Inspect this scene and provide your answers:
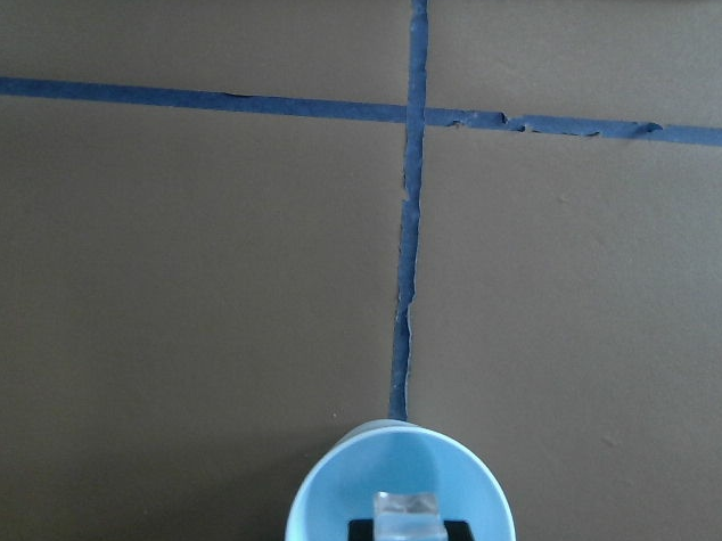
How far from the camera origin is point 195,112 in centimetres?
28.0

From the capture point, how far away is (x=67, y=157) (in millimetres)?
276

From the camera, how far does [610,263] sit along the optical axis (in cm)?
27.4

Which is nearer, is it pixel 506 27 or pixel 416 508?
pixel 416 508

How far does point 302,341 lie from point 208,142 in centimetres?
11.5

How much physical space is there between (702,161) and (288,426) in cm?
25.9

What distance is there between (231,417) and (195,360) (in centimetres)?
3.4

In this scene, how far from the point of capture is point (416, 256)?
27.3 centimetres

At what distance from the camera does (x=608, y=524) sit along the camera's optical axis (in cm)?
25.8

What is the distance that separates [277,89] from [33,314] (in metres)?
0.170

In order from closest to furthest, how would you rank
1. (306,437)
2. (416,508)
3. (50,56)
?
1. (416,508)
2. (306,437)
3. (50,56)

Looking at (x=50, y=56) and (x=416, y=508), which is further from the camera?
(x=50, y=56)

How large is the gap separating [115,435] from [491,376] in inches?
7.43

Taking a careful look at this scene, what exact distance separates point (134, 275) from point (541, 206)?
0.214 m

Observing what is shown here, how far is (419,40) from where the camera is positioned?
0.286 meters

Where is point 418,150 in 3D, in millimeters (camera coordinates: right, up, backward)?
(31, 64, -279)

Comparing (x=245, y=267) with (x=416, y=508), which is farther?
(x=245, y=267)

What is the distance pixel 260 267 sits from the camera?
0.271 m

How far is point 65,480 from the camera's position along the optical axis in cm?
25.7

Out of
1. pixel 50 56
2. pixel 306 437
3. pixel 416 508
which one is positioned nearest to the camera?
pixel 416 508

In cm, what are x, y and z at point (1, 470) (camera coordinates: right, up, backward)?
(-17.5, -9.8, -25.7)

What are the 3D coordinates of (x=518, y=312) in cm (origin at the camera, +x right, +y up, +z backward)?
(8.1, -2.2, -27.0)

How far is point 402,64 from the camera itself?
0.285 meters
